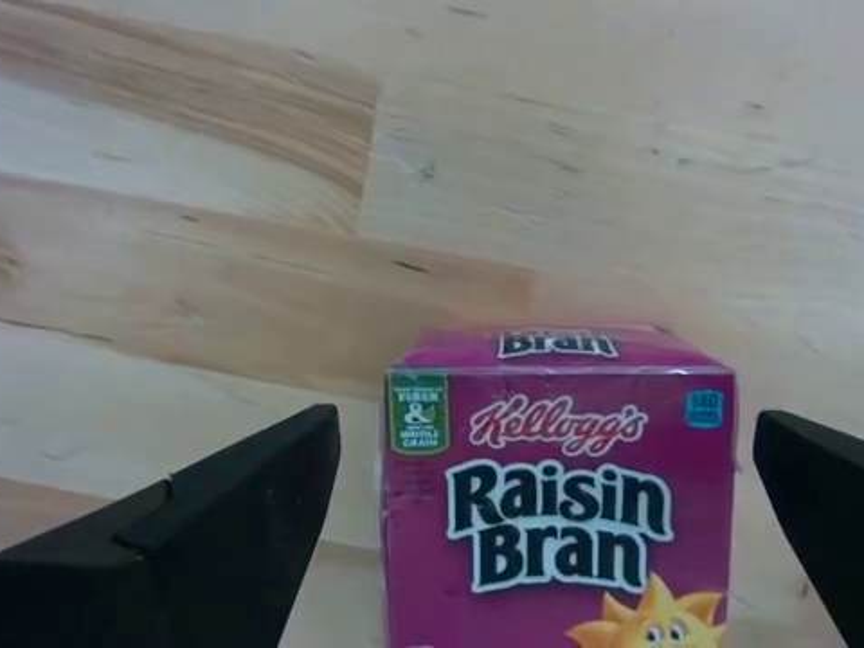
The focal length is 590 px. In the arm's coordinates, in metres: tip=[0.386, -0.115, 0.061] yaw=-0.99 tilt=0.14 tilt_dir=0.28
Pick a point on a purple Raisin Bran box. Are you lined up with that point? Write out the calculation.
Purple Raisin Bran box: pixel (560, 434)
Where the gripper would land: (544, 414)
Offset right in the picture ≈ 0.003 m
Offset up in the picture ≈ -0.004 m
Picture right, in the arm's axes = (cos(yaw), sin(yaw)) = (cos(-0.99), sin(-0.99)) = (0.549, -0.836)
Picture up, in the arm's axes = (-sin(yaw), cos(yaw)) = (0.836, 0.549)
Move = offset right · picture right + offset up · picture up = 0.003 · (0.549, -0.836) + (-0.004) · (0.836, 0.549) = (-0.002, -0.005) m
Target = tip + move = (0.386, -0.115) + (-0.002, -0.005) = (0.384, -0.120) m
Length of the move = √((-0.002)² + (-0.005)²) = 0.005 m
Lined up (within 0.02 m)? 0.005 < 0.02, so yes
